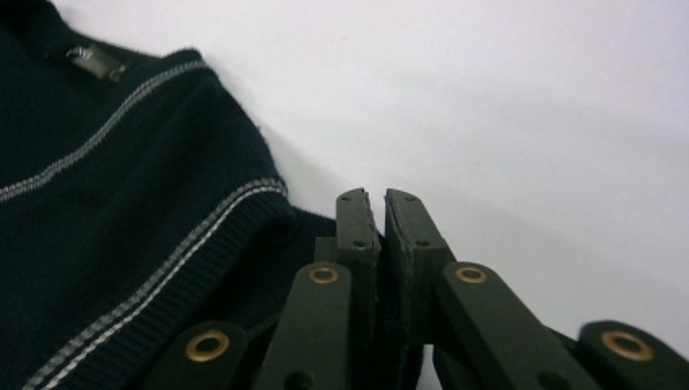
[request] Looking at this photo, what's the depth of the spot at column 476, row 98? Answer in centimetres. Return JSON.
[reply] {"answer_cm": 17.1}
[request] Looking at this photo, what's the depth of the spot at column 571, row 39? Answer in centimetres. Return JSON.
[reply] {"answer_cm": 18.0}
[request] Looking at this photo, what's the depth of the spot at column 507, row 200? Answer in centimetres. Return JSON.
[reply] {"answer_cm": 14.5}
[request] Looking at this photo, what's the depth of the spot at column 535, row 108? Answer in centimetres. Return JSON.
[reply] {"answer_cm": 16.4}
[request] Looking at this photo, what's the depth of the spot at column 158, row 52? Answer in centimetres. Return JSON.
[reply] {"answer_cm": 22.0}
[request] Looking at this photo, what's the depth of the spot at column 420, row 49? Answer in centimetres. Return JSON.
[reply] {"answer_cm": 19.0}
